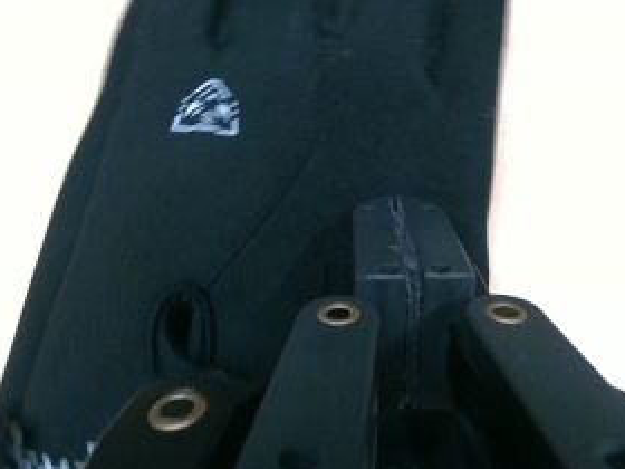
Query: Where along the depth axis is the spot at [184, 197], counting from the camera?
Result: 12 centimetres
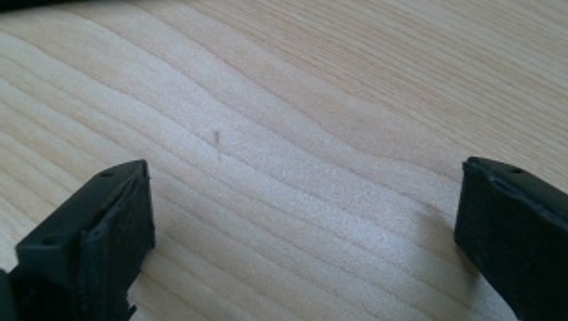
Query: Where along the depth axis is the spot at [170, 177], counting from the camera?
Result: 11 centimetres
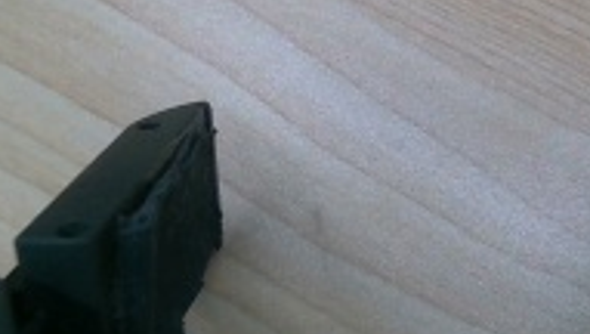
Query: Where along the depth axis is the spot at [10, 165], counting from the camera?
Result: 12 centimetres
